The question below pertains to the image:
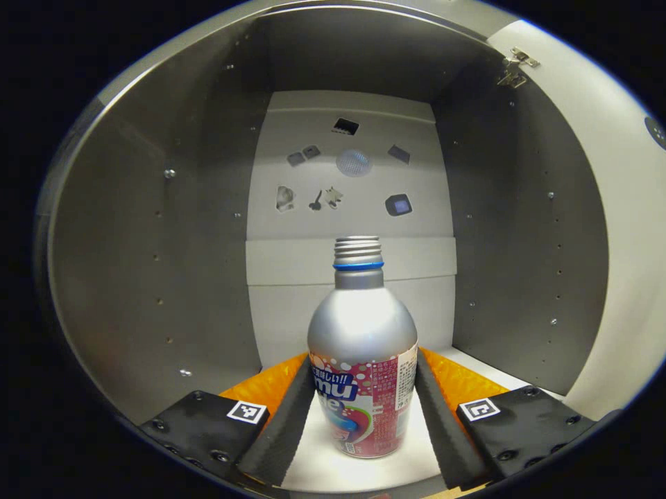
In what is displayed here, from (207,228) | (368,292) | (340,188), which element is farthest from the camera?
(340,188)

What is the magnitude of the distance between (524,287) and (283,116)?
20.14 inches

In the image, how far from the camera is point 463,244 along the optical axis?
0.330 meters

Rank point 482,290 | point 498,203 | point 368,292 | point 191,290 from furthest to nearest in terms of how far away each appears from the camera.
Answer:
point 482,290 > point 498,203 > point 191,290 > point 368,292

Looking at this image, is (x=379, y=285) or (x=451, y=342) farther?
(x=451, y=342)

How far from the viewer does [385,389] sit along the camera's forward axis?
9.2 cm

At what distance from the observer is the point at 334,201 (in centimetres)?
35.2

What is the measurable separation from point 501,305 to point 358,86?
0.534m

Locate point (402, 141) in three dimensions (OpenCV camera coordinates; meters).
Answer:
(0.127, -0.241, 0.370)

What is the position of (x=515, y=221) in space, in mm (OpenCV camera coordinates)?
(231, -43, 212)

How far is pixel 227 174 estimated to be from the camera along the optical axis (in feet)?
0.793

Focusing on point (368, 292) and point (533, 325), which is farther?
point (533, 325)

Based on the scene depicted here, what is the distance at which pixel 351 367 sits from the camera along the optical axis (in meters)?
0.093

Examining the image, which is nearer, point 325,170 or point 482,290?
point 482,290

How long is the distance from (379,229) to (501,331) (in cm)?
26.5

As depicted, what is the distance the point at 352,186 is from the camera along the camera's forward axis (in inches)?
14.02

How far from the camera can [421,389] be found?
0.311 feet

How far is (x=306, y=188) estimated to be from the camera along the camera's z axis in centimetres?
35.0

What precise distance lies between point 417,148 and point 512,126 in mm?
210

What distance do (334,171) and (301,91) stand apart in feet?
0.824

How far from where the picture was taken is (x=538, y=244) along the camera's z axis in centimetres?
17.3

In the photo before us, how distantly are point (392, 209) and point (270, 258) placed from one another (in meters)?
0.217

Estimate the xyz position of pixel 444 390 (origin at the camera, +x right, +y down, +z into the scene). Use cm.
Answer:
(5.0, 7.8, 7.6)
